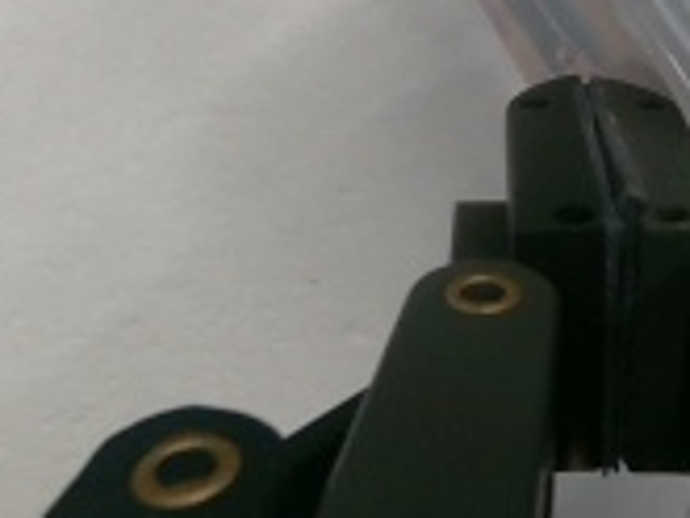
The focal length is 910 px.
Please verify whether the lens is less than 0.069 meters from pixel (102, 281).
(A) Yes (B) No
(B)
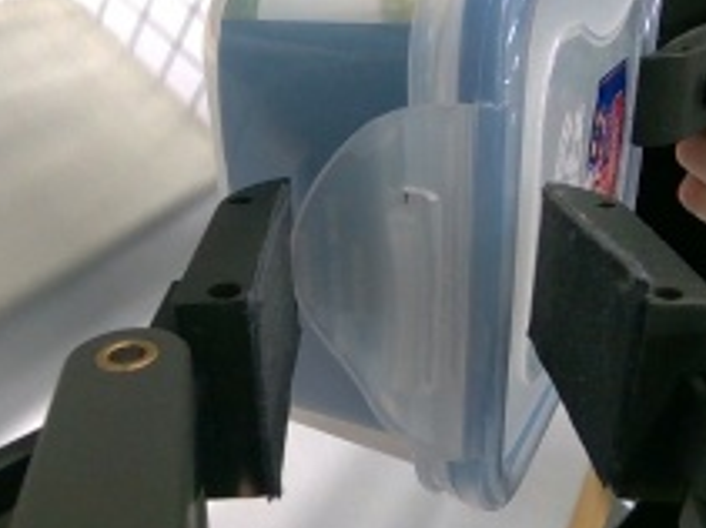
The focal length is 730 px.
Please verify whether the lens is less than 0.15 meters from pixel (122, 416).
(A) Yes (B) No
(A)
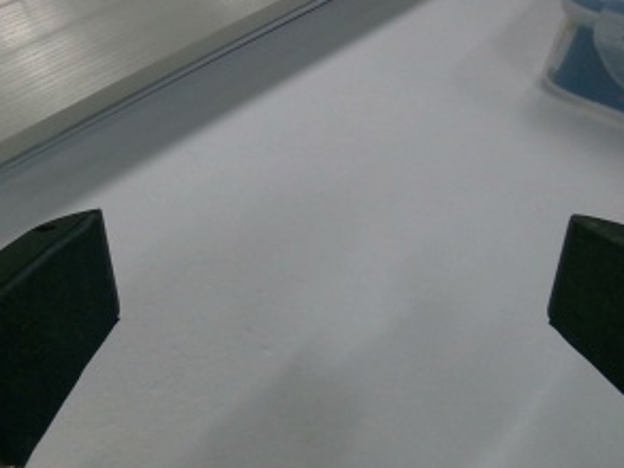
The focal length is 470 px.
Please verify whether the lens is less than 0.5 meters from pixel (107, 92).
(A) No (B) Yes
(B)
